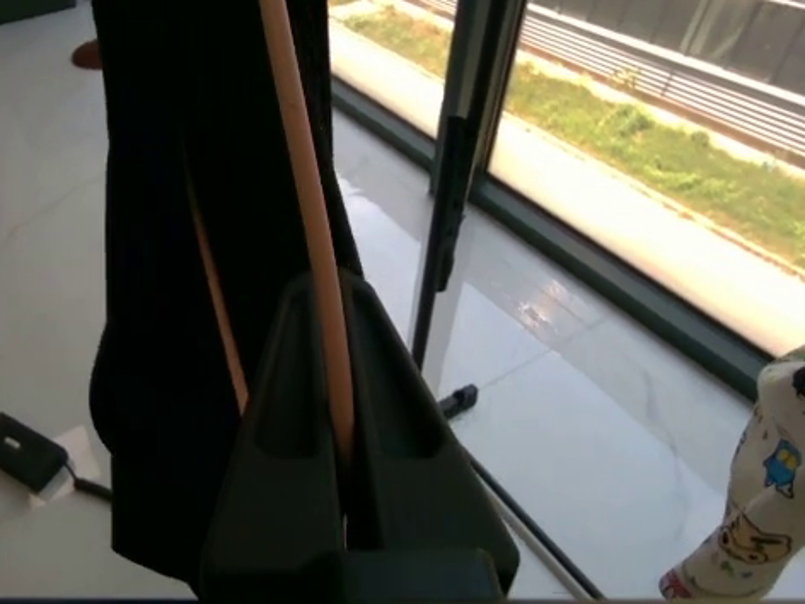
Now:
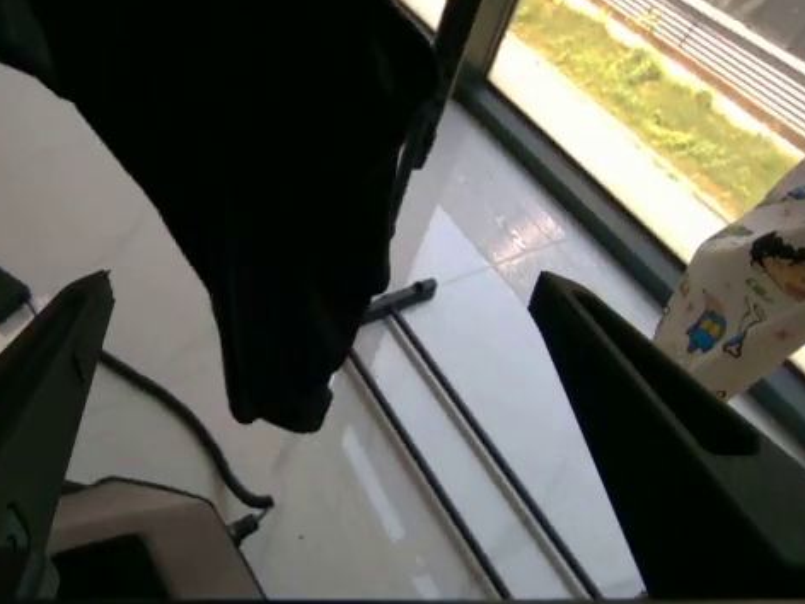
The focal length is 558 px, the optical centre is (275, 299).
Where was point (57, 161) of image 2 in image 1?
[79, 313]
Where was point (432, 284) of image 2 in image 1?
[472, 390]
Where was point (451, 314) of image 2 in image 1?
[497, 419]
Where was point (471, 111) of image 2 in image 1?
[478, 205]
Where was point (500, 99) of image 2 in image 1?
[503, 188]
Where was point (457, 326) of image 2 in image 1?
[506, 430]
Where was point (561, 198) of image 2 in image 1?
[583, 276]
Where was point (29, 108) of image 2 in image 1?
[49, 265]
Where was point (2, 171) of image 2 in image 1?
[29, 332]
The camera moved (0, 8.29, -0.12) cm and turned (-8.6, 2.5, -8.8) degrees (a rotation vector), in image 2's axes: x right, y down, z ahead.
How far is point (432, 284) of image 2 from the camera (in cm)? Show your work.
Same point in image 1: (472, 390)
Lens distortion: small
Corrected for the turn = (472, 390) rotated by (8.6, -2.5, 8.8) degrees = (433, 331)
Shift in y = 331 − 284 = 47 px
Pixels from centre = 331 − 299 = 32 px
Depth = (focal length × move down − pixels from centre × move ahead) / shift = (558 × 8.29 − 32 × (-0.12)) / 47 = (4625.82 − (-3.84)) / 47 = 4629.66 / 47 = 98.5 cm
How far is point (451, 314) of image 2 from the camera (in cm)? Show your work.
Same point in image 1: (497, 419)
Lens distortion: small
Corrected for the turn = (497, 419) rotated by (8.6, -2.5, 8.8) degrees = (451, 362)
Shift in y = 362 − 314 = 48 px
Pixels from centre = 362 − 299 = 63 px
Depth = (focal length × move down − pixels from centre × move ahead) / shift = (558 × 8.29 − 63 × (-0.12)) / 48 = (4625.82 − (-7.56)) / 48 = 4633.38 / 48 = 96.5 cm
